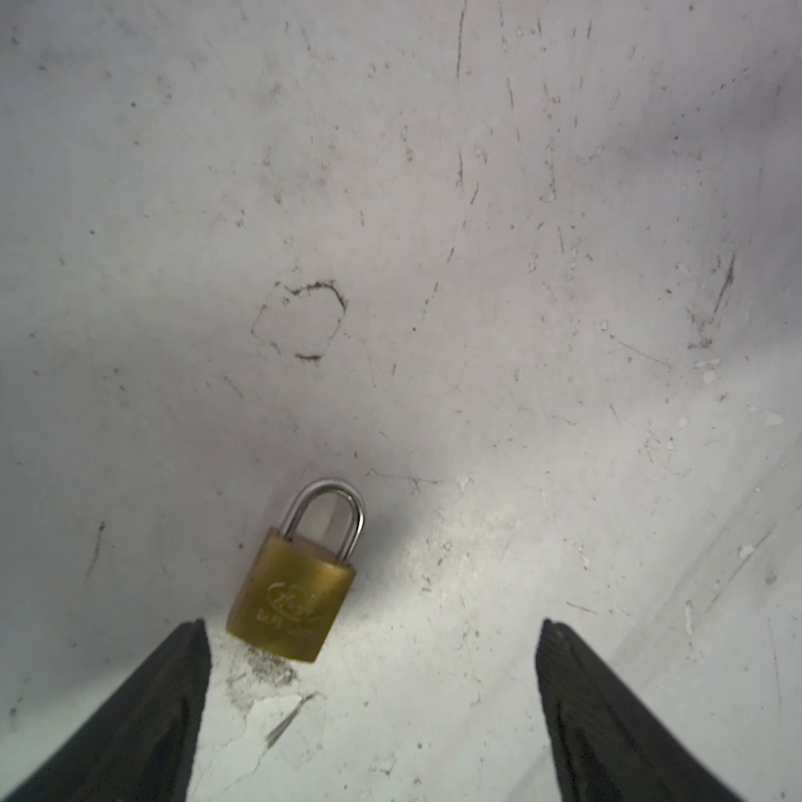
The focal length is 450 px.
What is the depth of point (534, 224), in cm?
13.4
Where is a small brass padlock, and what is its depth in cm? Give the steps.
Position in the image: (298, 583)
Edge pixels: (262, 545), (349, 587)
Size in the image = sqrt((349 - 262)^2 + (587 - 545)^2) = 97 px
True size ≈ 2.4 cm
Depth = focal length * true size / size in the image = 450 * 2.4 / 97 = 11.1 cm
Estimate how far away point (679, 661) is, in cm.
16.1
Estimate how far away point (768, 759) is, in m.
0.18
